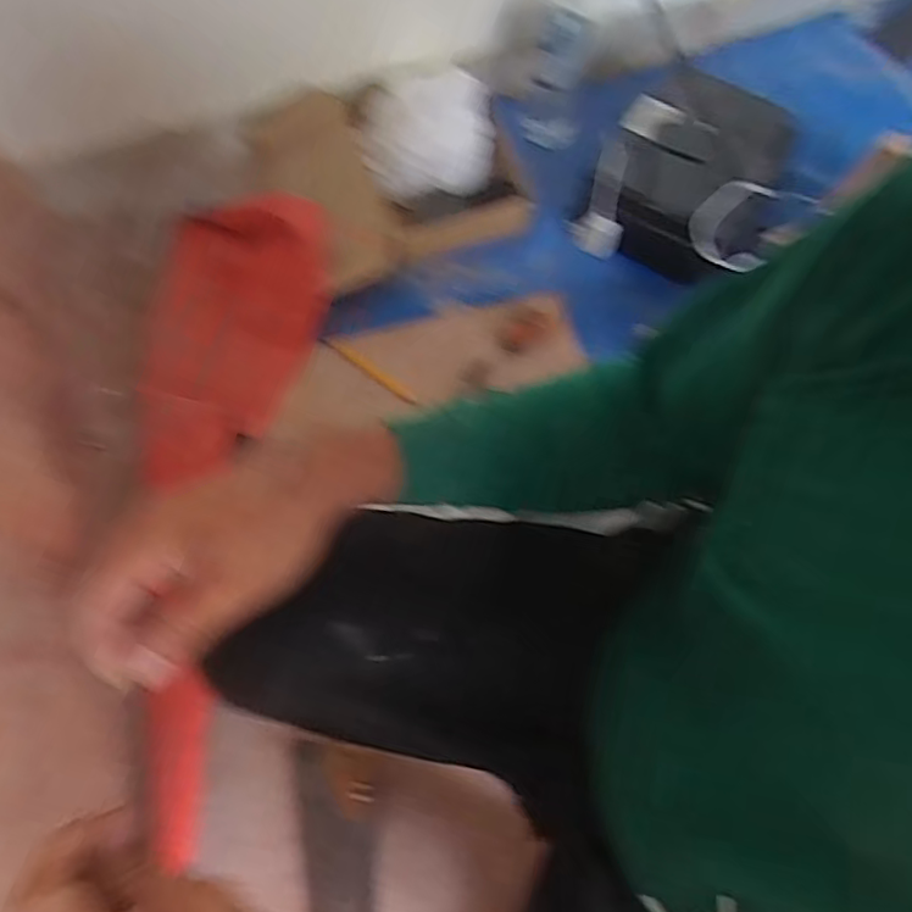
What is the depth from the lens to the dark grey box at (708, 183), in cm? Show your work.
Edge pixels: (752, 92), (659, 275)
Physical size parallel to the image plane: about 30.0 cm
Size in pixels = sqrt((752 - 659)^2 + (275 - 92)^2) = 205 px
Focal length: about 700 px
Depth = focal length * physical size / size in pixels = 700 * 30.0 / 205 = 102.4 cm
